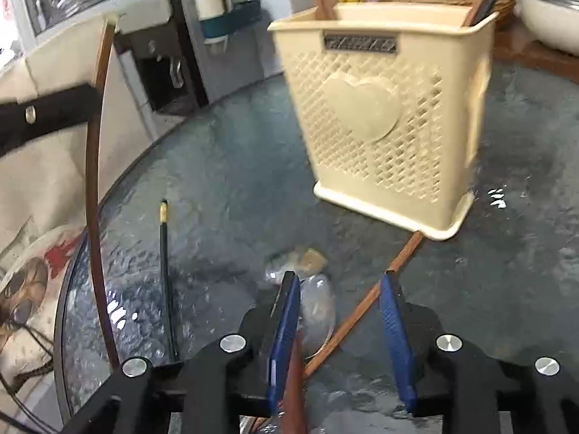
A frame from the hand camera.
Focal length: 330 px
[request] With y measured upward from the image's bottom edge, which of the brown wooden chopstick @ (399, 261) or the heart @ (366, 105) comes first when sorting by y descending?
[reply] the heart
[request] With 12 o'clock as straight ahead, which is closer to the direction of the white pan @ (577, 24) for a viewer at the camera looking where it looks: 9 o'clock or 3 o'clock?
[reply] 3 o'clock
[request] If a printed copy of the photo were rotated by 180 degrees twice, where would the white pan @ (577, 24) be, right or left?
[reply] right
